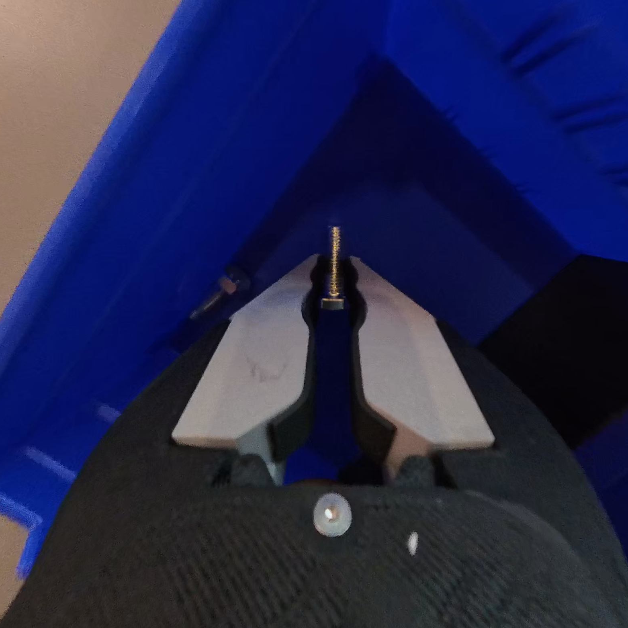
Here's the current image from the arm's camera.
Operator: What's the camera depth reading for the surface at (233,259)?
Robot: About 169 millimeters
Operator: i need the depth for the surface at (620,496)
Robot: About 190 millimeters
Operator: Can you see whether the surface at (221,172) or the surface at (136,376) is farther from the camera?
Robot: The surface at (136,376)
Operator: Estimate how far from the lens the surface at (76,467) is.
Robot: About 131 millimeters
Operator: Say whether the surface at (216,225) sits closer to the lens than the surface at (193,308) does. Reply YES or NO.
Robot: YES
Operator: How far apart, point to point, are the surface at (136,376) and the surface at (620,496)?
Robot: About 280 millimeters
